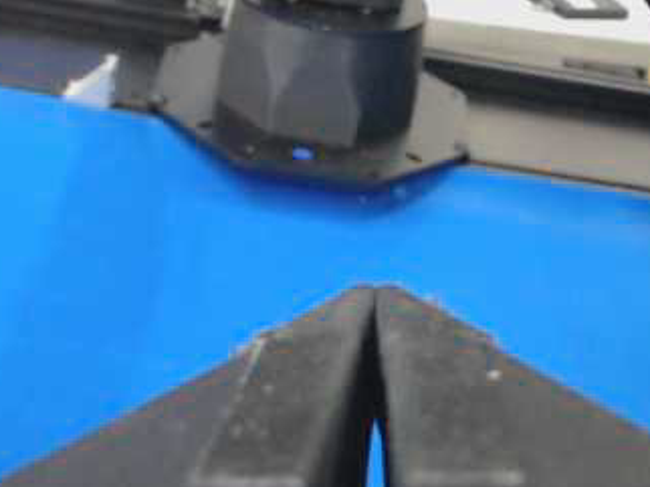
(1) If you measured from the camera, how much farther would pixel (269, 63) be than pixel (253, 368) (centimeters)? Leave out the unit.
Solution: 66.2
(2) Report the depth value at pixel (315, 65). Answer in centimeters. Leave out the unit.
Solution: 77.5
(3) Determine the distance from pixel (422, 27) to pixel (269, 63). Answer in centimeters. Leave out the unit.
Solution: 9.7
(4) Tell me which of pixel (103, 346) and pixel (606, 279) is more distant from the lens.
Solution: pixel (606, 279)
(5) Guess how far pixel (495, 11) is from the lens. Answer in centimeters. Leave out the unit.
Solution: 118.7
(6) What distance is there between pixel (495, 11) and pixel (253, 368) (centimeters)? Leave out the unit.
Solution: 110.1
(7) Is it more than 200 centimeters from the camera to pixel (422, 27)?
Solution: No
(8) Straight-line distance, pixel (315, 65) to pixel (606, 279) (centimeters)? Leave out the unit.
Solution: 21.0
